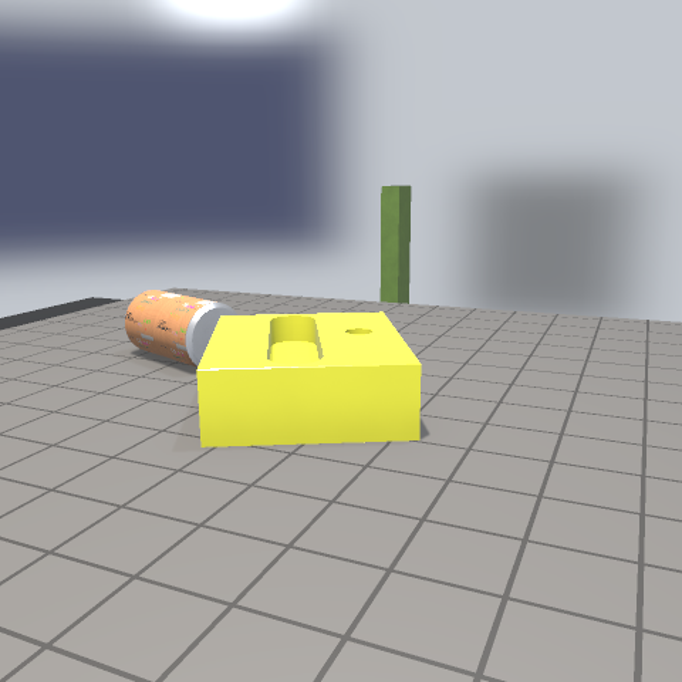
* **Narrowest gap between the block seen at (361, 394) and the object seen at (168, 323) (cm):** 1 cm
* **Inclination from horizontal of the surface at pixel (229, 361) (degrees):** 0 degrees
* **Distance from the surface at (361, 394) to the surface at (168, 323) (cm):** 26 cm
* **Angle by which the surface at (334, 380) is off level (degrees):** 90 degrees
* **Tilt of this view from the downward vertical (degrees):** 76 degrees
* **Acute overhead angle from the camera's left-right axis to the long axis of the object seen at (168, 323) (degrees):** 44 degrees
